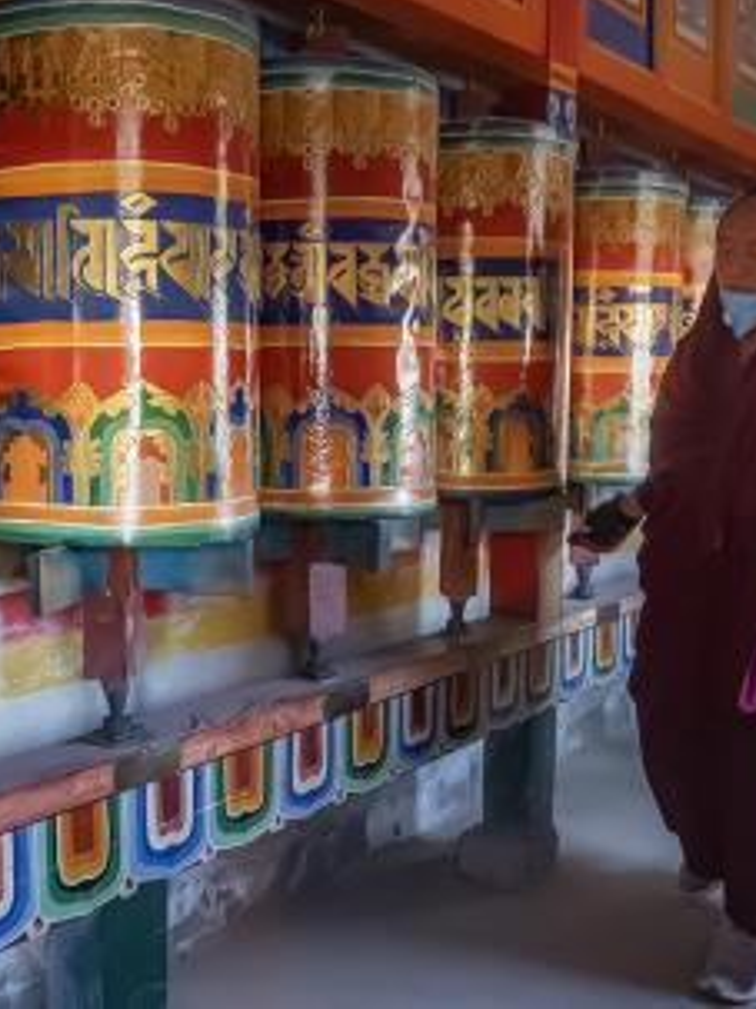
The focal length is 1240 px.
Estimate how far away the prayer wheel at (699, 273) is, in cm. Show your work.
Opposite edges: (711, 194), (680, 336)
Actual size ≈ 28.4 cm
Apparent size = √((711 - 680)² + (336 - 194)²) = 145 px
Depth = focal length × actual size / apparent size = 1240 × 28.4 / 145 = 242.9 cm
